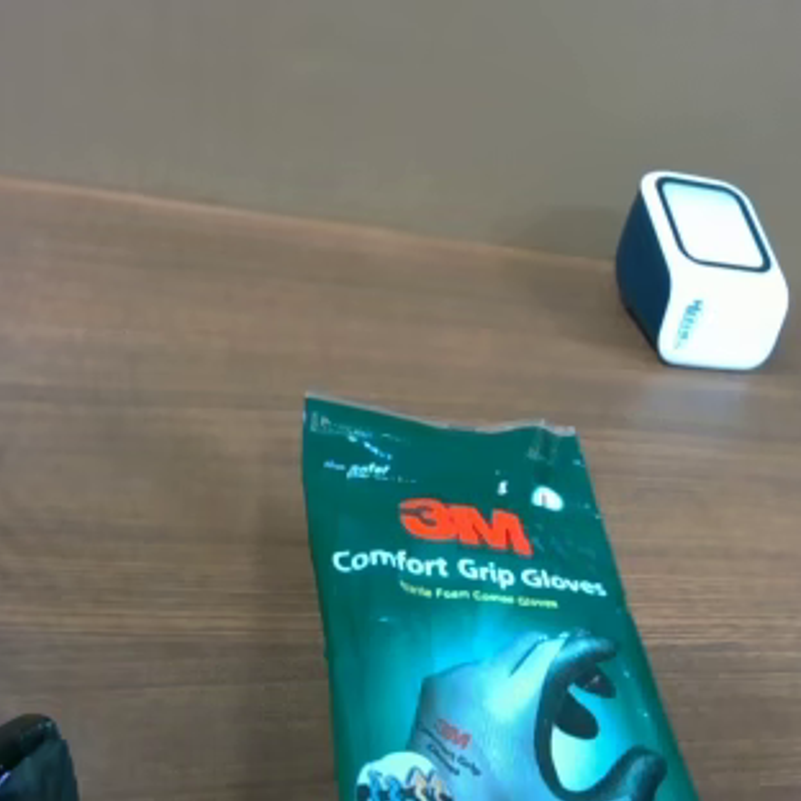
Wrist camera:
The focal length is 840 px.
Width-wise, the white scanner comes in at 111 millimeters.
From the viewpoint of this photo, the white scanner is 525 millimeters away.
